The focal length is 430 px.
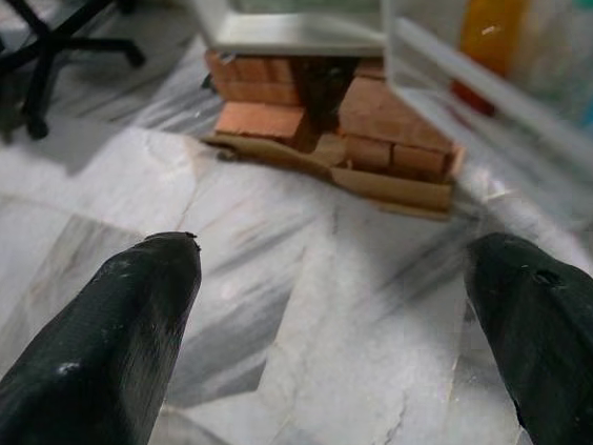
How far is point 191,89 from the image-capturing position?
118.5 cm

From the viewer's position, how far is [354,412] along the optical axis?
702mm

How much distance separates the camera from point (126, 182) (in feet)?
3.55

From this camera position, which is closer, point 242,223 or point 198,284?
point 198,284

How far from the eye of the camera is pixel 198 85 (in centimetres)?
118.8

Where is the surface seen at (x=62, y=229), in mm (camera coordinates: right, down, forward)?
(-575, 18, 1064)

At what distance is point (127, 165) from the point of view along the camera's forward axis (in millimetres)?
1110

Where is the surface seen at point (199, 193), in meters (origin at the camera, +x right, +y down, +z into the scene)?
(-0.225, -0.069, 1.005)

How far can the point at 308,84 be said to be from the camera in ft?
3.17

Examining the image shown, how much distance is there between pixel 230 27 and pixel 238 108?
0.18 metres

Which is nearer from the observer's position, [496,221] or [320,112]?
[496,221]

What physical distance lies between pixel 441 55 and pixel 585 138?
0.19 meters

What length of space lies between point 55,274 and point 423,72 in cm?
90.9

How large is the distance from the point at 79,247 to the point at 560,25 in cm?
101.6

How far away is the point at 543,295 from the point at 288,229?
83.2cm

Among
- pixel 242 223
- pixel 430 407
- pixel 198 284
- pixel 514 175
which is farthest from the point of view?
pixel 242 223

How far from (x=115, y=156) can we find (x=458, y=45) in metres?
0.92

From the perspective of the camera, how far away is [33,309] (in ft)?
3.19

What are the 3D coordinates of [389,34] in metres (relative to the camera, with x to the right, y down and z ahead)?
(0.124, -0.249, 0.566)

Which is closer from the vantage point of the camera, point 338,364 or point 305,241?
point 338,364

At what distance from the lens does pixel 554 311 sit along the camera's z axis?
65mm

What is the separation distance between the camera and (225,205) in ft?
3.17

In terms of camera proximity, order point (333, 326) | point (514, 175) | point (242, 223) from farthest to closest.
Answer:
point (242, 223) → point (333, 326) → point (514, 175)
